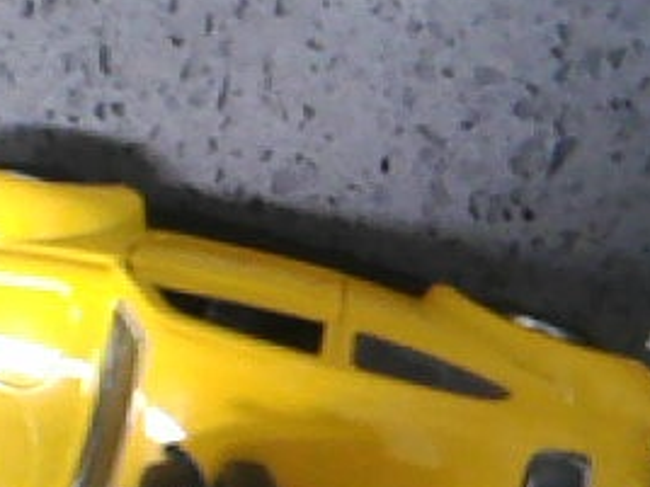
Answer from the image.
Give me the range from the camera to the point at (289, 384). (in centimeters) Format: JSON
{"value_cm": 13}
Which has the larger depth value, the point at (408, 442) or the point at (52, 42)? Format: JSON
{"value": "point at (52, 42)"}
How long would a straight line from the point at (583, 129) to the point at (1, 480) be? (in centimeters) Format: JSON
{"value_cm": 9}
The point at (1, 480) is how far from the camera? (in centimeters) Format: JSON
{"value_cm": 14}
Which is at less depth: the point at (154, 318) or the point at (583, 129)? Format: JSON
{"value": "point at (154, 318)"}
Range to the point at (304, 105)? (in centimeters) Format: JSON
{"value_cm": 16}
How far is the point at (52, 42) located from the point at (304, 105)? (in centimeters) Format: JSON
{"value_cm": 4}
